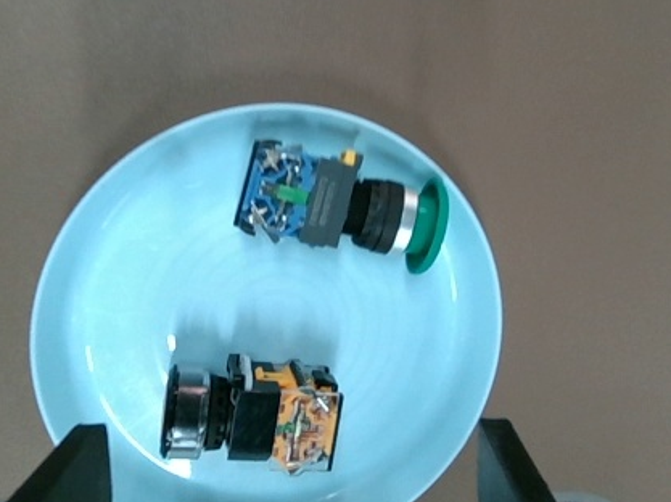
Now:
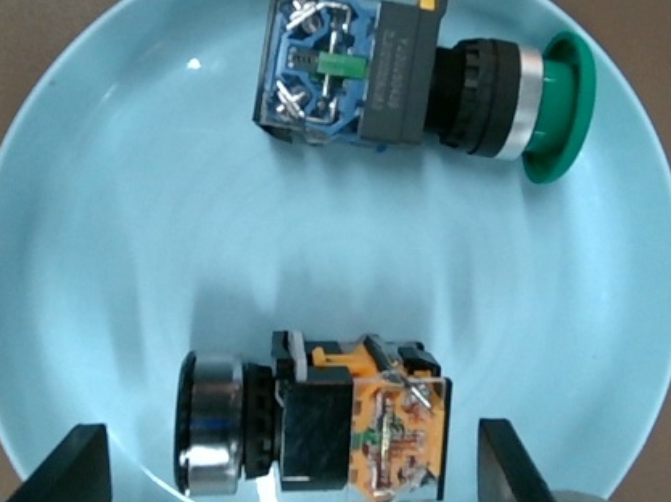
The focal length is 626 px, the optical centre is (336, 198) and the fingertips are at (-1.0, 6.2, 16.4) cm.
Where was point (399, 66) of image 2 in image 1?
[328, 199]
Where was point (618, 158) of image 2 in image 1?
[465, 260]
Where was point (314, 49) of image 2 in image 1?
[276, 183]
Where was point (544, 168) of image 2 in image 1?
[417, 263]
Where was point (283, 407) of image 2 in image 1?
[235, 406]
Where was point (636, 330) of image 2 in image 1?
[469, 367]
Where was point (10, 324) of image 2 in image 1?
[52, 337]
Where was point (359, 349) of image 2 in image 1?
[286, 370]
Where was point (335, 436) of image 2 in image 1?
[266, 426]
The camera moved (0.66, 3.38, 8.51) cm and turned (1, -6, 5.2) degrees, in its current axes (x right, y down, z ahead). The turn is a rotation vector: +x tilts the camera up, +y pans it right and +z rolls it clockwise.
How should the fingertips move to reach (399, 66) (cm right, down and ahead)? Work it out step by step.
Same point in image 1: (328, 199)
Lens distortion: small
Without the rotation = (328, 199) rotated by (-1, 6, -5.2) degrees = (394, 208)
Disparity in y = 208 - 66 = 142 px
Pixels from centre = 208 - 198 = 10 px
Depth = (focal length · move down - pixels from centre · move ahead) / disparity = (626 · 3.38 - 10 · 8.51) / 142 = (2115.88 - 85.1) / 142 = 2030.78 / 142 = 14.3 cm
Right of the camera = (x - centre x) · depth / focal length = (399 - 336) · 14.3 / 626 = 1.4 cm
Down from the camera = (y - centre y) · depth / focal length = (66 - 198) · 14.3 / 626 = -3.0 cm
From the fingertips = (right, down, depth) - fingertips = (1.4, -3.0, 14.3) - (-1.0, 6.2, 16.4) = (2.4, -9.2, -2.1) cm
Would the fingertips close on that exact spot? no
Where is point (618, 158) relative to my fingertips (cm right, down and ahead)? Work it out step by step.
Same point in image 1: (465, 260)
Lens distortion: small
Without the rotation = (465, 260) rotated by (-1, 6, -5.2) degrees = (541, 258)
Disparity in y = 258 - 158 = 100 px
Pixels from centre = 258 - 198 = 60 px
Depth = (focal length · move down - pixels from centre · move ahead) / disparity = (626 · 3.38 - 60 · 8.51) / 100 = (2115.88 - 510.6) / 100 = 1605.28 / 100 = 16.1 cm
Right of the camera = (x - centre x) · depth / focal length = (618 - 336) · 16.1 / 626 = 7.3 cm
Down from the camera = (y - centre y) · depth / focal length = (158 - 198) · 16.1 / 626 = -1.0 cm
From the fingertips = (right, down, depth) - fingertips = (7.3, -1.0, 16.1) - (-1.0, 6.2, 16.4) = (8.3, -7.2, -0.3) cm
Would the fingertips close on that exact spot? no
